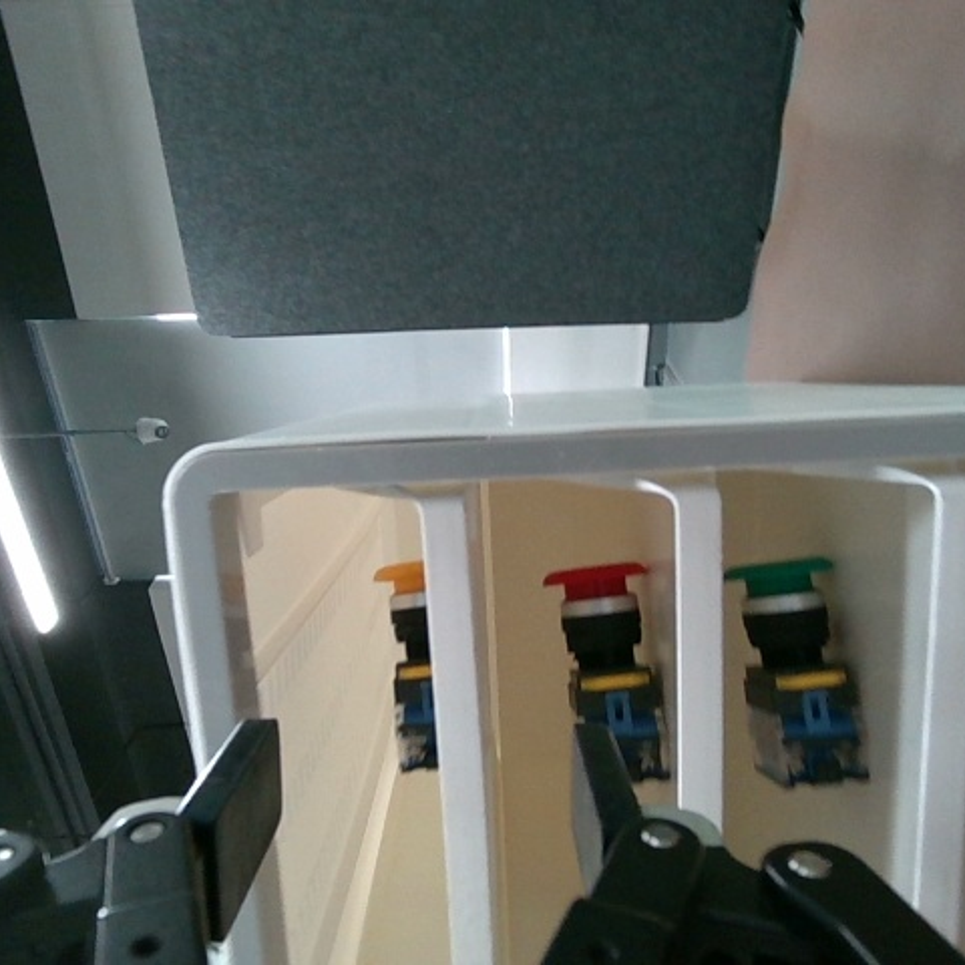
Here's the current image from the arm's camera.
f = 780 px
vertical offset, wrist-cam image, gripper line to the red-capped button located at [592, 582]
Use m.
up by 0.018 meters
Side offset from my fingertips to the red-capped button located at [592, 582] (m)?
right by 0.054 meters
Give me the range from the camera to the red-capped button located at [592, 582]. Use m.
0.286 meters
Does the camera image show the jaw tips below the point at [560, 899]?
no
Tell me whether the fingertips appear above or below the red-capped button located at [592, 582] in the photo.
below
